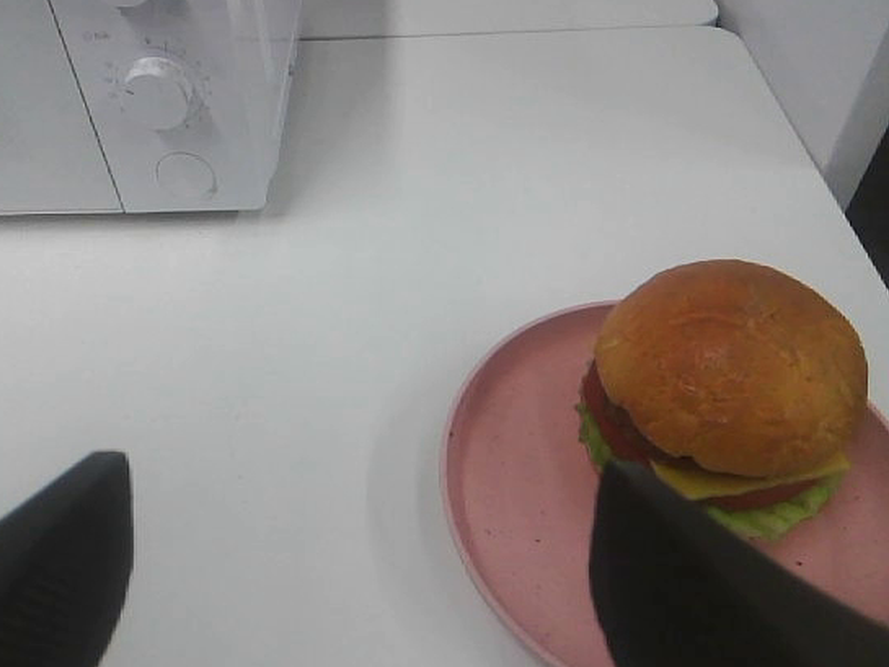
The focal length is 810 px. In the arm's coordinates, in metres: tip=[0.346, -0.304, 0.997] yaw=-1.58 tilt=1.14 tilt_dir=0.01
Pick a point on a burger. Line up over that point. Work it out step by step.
Burger: pixel (728, 388)
Where the gripper would land: below the image
Offset right in the image ≈ 0.136 m
Offset up in the image ≈ 0.134 m
Image right, in the arm's axes = (cos(yaw), sin(yaw)) = (cos(-1.58), sin(-1.58)) = (-0.009, -1.000)
Image up, in the arm's axes = (-sin(yaw), cos(yaw)) = (1.000, -0.009)
Move = offset right · image right + offset up · image up = 0.136 · (-0.009, -1.000) + 0.134 · (1.000, -0.009) = (0.133, -0.137) m
Goal = tip + move = (0.346, -0.304) + (0.133, -0.137) = (0.479, -0.441) m
Distance to move = √(0.133² + (-0.137)²) = 0.191 m
Lined up before moving (within 0.02 m)? 0.191 ≥ 0.02, so no
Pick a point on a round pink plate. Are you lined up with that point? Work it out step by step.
Round pink plate: pixel (516, 503)
Where the gripper would land: below the image
Offset right in the image ≈ 0.063 m
Offset up in the image ≈ 0.137 m
Image right, in the arm's axes = (cos(yaw), sin(yaw)) = (cos(-1.58), sin(-1.58)) = (-0.009, -1.000)
Image up, in the arm's axes = (-sin(yaw), cos(yaw)) = (1.000, -0.009)
Move = offset right · image right + offset up · image up = 0.063 · (-0.009, -1.000) + 0.137 · (1.000, -0.009) = (0.136, -0.064) m
Goal = tip + move = (0.346, -0.304) + (0.136, -0.064) = (0.482, -0.368) m
Distance to move = √(0.136² + (-0.064)²) = 0.150 m
Lined up (within 0.02 m)? 0.150 ≥ 0.02, so no
